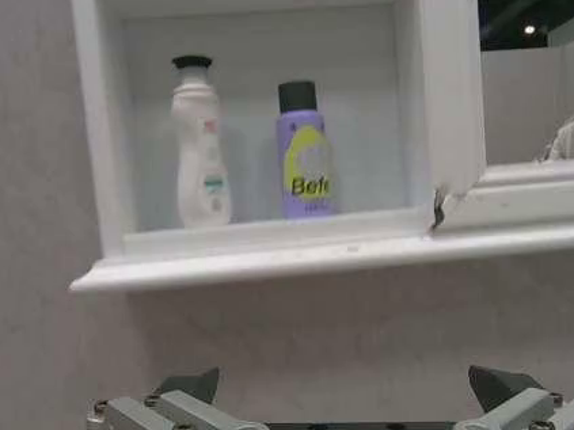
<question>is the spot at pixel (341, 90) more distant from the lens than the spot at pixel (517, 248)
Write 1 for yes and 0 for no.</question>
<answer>1</answer>
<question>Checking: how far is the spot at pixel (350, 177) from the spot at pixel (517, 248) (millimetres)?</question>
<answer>Roughly 185 mm</answer>
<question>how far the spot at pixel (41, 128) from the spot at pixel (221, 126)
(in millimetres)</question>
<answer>Roughly 179 mm</answer>
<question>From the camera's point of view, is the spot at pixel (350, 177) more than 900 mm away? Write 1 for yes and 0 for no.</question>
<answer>0</answer>
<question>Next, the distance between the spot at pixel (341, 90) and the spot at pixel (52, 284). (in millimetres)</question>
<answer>Roughly 355 mm</answer>
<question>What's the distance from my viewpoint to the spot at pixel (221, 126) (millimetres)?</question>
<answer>Roughly 551 mm</answer>
